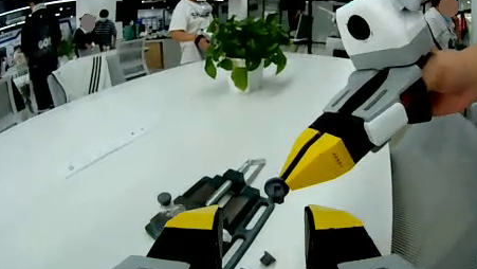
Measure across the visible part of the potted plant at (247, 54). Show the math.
Actual size ≈ 25.9 cm
Edge pixels: (247, 19), (247, 90)
Apparent size = 90 − 19 = 71 px
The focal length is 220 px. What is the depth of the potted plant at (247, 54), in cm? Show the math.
Distance from the camera = focal length × actual size ÷ apparent size = 220 × 25.9 ÷ 71 = 80.3 cm
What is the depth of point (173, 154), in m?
0.452
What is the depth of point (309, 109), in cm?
70.3
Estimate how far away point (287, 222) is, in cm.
29.1
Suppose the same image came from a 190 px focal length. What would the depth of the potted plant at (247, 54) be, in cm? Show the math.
Distance from the camera = focal length × actual size ÷ apparent size = 190 × 25.9 ÷ 71 = 69.3 cm
